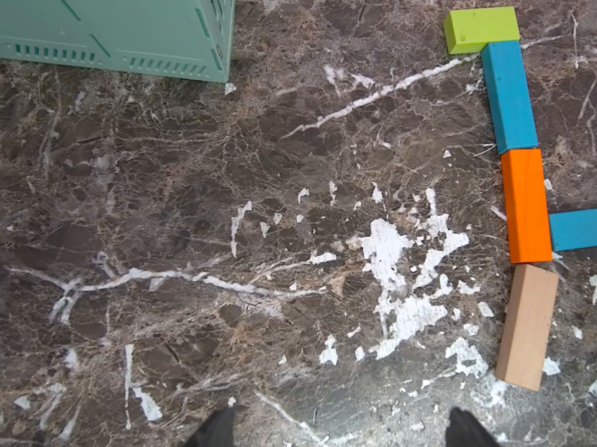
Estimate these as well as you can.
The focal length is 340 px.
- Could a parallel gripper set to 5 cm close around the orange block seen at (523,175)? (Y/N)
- Y
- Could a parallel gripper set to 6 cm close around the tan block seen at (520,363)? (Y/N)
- Y
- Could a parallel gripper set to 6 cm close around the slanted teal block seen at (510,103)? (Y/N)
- Y
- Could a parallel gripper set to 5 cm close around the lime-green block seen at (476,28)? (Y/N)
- Y
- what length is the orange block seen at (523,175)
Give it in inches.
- approx. 3.5 in
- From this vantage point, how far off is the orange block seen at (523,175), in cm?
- approx. 28.0 cm
